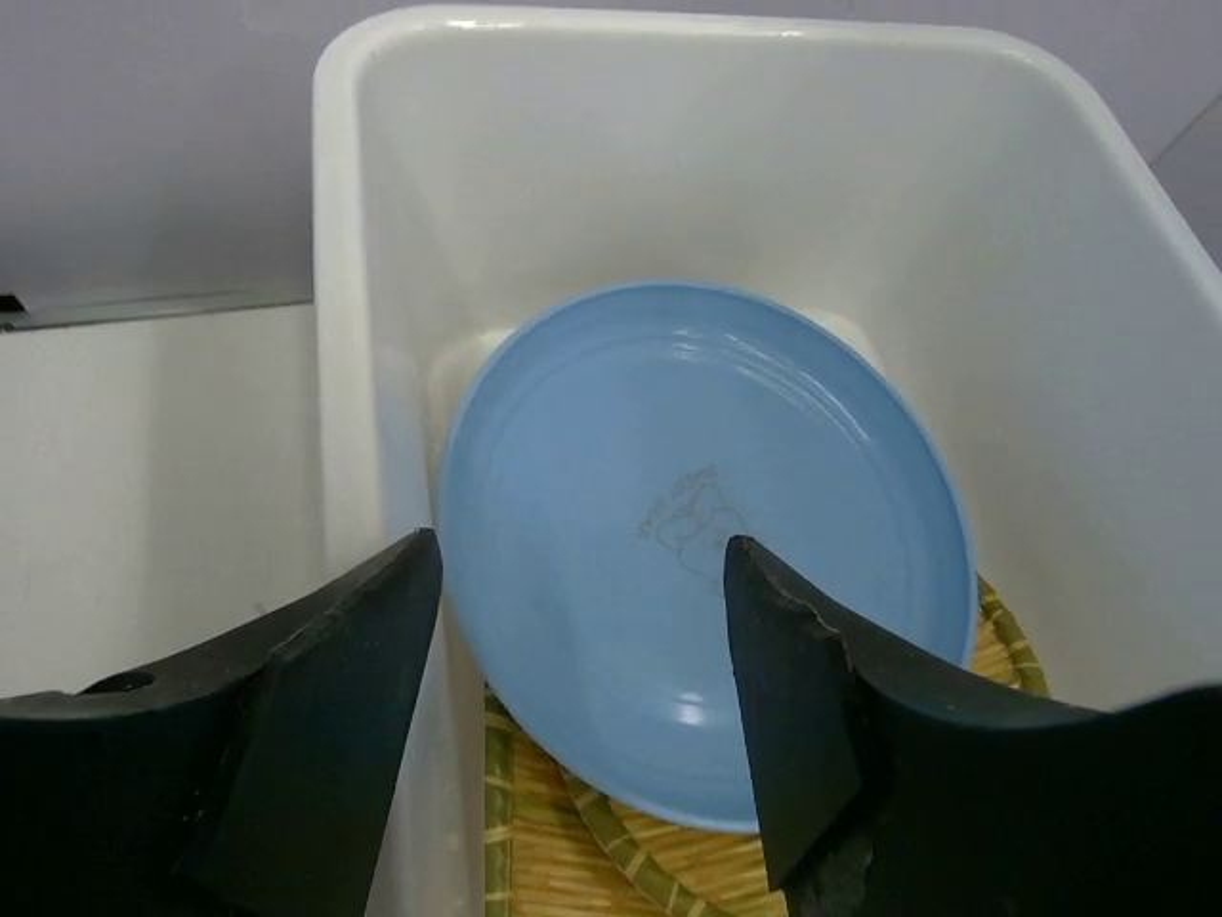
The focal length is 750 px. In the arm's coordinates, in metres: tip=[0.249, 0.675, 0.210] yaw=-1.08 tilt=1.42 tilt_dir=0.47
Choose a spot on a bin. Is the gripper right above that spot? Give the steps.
Bin: pixel (930, 190)
Where the gripper would land: (539, 677)
Offset right in the image ≈ 0.154 m
Offset up in the image ≈ 0.208 m
Image right, in the arm's axes = (cos(yaw), sin(yaw)) = (cos(-1.08), sin(-1.08)) = (0.471, -0.882)
Image up, in the arm's axes = (-sin(yaw), cos(yaw)) = (0.882, 0.471)
Move = offset right × image right + offset up × image up = 0.154 × (0.471, -0.882) + 0.208 × (0.882, 0.471) = (0.256, -0.038) m
Goal = tip + move = (0.249, 0.675) + (0.256, -0.038) = (0.505, 0.637) m
Length of the move = √(0.256² + (-0.038)²) = 0.259 m
Lined up (within 0.02 m)? 0.259 ≥ 0.02, so no
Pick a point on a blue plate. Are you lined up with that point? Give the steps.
Blue plate: pixel (655, 421)
Where the gripper would land: (539, 677)
Offset right in the image ≈ 0.038 m
Offset up in the image ≈ 0.099 m
Image right, in the arm's axes = (cos(yaw), sin(yaw)) = (cos(-1.08), sin(-1.08)) = (0.471, -0.882)
Image up, in the arm's axes = (-sin(yaw), cos(yaw)) = (0.882, 0.471)
Move = offset right × image right + offset up × image up = 0.038 × (0.471, -0.882) + 0.099 × (0.882, 0.471) = (0.105, 0.013) m
Goal = tip + move = (0.249, 0.675) + (0.105, 0.013) = (0.354, 0.688) m
Length of the move = √(0.105² + 0.013²) = 0.106 m
Lined up (within 0.02 m)? 0.106 ≥ 0.02, so no
